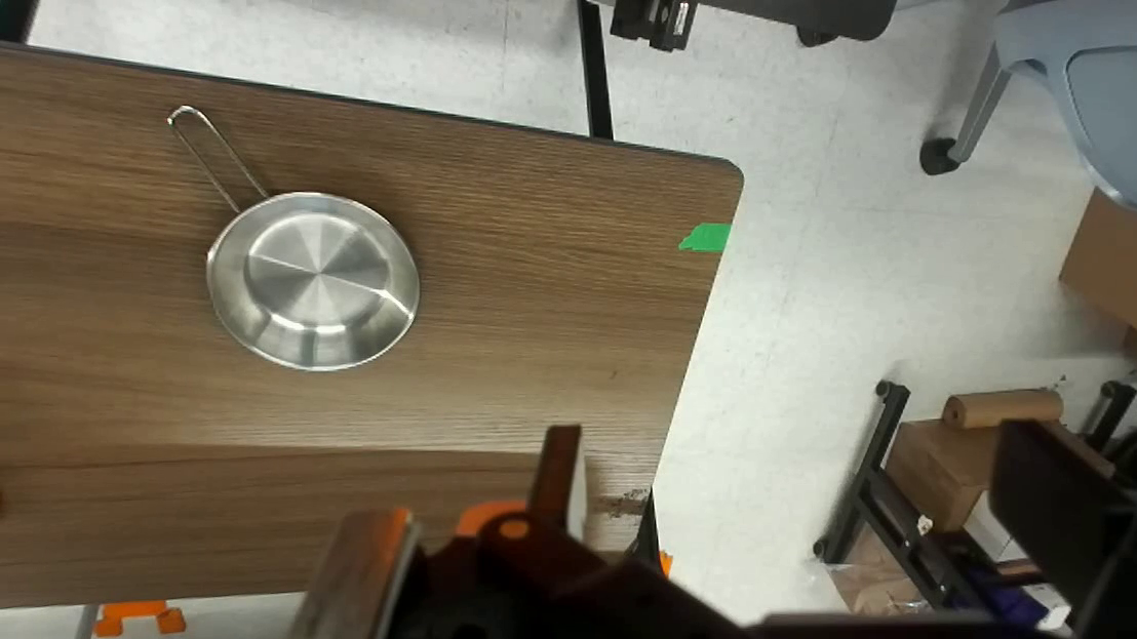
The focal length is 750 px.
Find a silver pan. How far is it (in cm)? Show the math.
Pixel: (313, 282)
Edge pixels: (226, 329), (306, 192)
Size in the image = √((306 - 226)² + (329 - 192)²) = 159 px
Real size ≈ 11.5 cm
Depth = focal length · real size / size in the image = 750 · 11.5 / 159 = 54.2 cm
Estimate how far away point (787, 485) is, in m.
1.72
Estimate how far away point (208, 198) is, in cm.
49.2
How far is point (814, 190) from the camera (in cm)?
135.7
